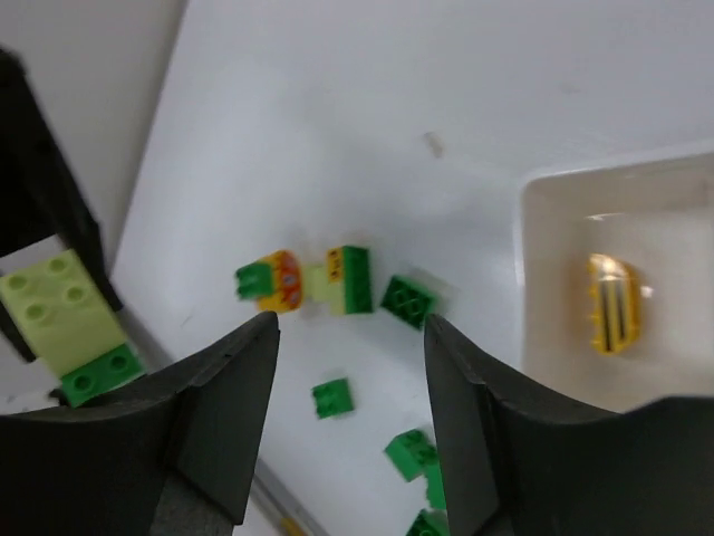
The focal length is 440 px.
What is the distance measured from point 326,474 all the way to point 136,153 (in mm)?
619

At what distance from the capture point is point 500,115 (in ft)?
1.16

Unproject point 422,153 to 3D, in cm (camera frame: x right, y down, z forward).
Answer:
(5.0, -10.1, 39.8)

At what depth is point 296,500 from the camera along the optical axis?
1.498ft

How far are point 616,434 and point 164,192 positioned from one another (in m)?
0.74

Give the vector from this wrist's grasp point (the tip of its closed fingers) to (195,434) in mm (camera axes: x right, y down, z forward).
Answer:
(-25, 12, -69)

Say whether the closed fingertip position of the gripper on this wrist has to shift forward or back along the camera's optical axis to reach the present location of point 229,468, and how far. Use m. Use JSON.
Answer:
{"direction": "back", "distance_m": 0.050}

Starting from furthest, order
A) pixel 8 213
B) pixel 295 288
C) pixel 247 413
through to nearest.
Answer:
pixel 295 288 > pixel 8 213 > pixel 247 413

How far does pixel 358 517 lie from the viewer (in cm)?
40.6

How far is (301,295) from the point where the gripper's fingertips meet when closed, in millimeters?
304

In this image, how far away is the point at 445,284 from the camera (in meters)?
0.37

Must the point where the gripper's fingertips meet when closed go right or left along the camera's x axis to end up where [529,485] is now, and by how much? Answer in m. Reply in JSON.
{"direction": "right", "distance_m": 0.028}

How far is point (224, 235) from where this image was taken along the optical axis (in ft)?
1.89

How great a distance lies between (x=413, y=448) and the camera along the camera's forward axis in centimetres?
35.2

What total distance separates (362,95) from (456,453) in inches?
16.32

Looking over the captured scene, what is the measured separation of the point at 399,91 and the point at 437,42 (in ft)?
0.17

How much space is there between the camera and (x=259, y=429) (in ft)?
0.42

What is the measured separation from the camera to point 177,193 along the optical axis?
0.66 m

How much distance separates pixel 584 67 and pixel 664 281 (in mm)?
164

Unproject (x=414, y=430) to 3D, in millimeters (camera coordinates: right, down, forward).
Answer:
(40, 140, 370)

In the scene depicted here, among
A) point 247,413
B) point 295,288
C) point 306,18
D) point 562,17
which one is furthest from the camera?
point 306,18

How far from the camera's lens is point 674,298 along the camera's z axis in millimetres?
270

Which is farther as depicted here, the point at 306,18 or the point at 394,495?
the point at 306,18

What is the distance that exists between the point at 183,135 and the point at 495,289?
54.5cm

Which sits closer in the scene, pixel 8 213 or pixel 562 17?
pixel 8 213

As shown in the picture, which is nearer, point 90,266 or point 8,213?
point 90,266

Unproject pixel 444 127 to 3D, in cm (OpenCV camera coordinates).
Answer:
(6.9, -12.1, 38.6)
